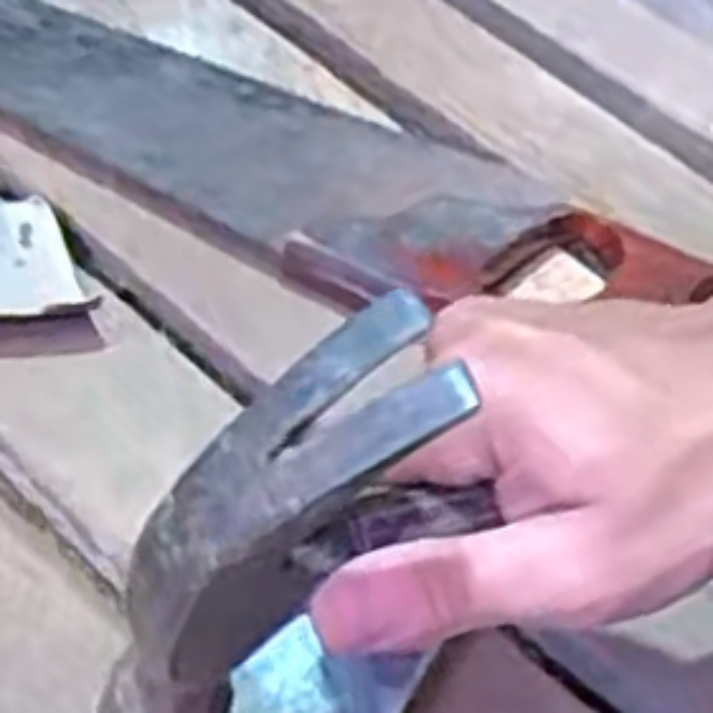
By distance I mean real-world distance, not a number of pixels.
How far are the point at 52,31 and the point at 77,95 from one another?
5.1cm

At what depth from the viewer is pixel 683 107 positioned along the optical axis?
2.336 ft

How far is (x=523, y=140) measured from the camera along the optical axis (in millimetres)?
657

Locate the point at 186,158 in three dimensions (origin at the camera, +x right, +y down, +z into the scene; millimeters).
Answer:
(-67, -78, 575)

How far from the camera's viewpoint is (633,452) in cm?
32.2

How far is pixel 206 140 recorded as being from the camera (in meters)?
0.58

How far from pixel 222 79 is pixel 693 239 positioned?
0.694 ft

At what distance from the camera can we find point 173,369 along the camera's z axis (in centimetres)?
51.7

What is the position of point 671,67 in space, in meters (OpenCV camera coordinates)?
(0.158, -0.146, 0.742)

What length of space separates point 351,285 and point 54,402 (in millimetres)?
115

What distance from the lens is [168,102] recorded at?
60.1 cm

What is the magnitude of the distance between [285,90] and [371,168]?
61 millimetres

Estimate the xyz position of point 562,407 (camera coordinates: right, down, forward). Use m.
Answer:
(0.044, 0.010, 0.323)

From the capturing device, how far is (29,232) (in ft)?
1.77

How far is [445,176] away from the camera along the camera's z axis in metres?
0.61

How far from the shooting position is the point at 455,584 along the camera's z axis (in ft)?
1.06
